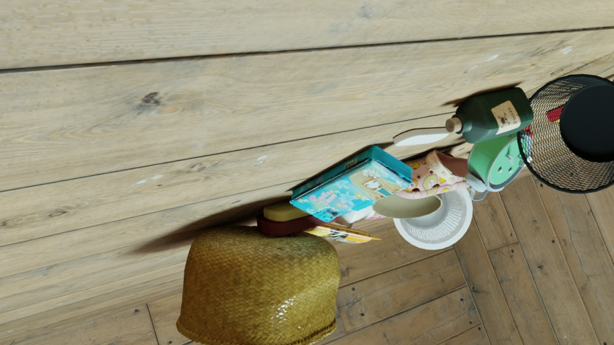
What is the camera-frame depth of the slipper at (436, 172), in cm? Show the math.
Edge pixels: (396, 193), (465, 176)
True span across the view ≈ 14.2 cm
Span in the image = √((465 - 396)² + (193 - 176)²) = 71 px
Focal length ≈ 620 px
Distance = focal length · true span / span in the image = 620 · 14.2 / 71 = 124.0 cm
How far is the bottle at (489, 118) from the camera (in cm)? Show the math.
Edge pixels: (445, 127), (530, 105)
True span across the view ≈ 12.5 cm
Span in the image = √((530 - 445)² + (127 - 105)²) = 88 px
Distance = focal length · true span / span in the image = 620 · 12.5 / 88 = 88.1 cm
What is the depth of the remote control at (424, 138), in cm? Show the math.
Edge pixels: (392, 139), (449, 134)
True span across the view ≈ 9.2 cm
Span in the image = √((449 - 392)² + (139 - 134)²) = 57 px
Distance = focal length · true span / span in the image = 620 · 9.2 / 57 = 100.1 cm
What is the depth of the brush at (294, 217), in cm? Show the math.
Edge pixels: (260, 231), (317, 218)
True span across the view ≈ 11.6 cm
Span in the image = √((317 - 260)² + (231 - 218)²) = 58 px
Distance = focal length · true span / span in the image = 620 · 11.6 / 58 = 124.0 cm
